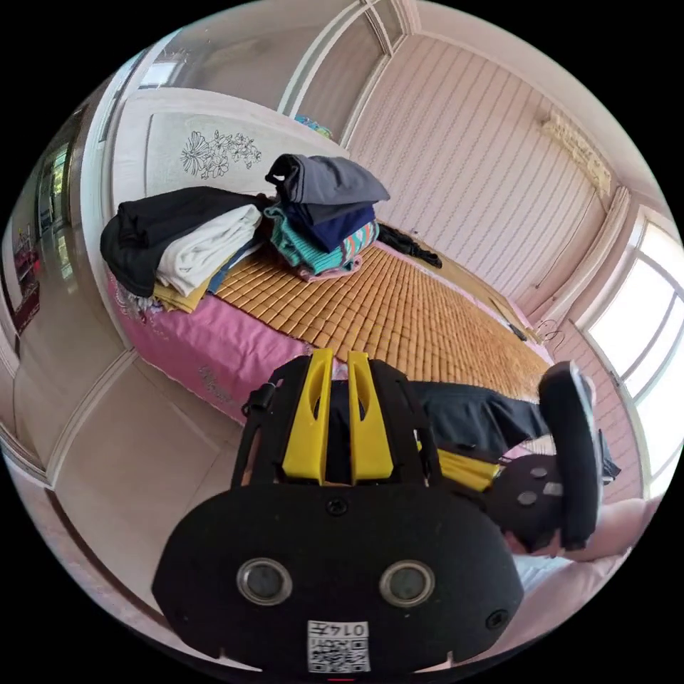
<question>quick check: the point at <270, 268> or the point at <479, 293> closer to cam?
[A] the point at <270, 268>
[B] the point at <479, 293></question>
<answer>A</answer>
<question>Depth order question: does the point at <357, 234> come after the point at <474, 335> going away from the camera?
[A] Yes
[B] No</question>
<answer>B</answer>
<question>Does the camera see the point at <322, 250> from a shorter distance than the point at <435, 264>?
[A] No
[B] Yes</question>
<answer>B</answer>
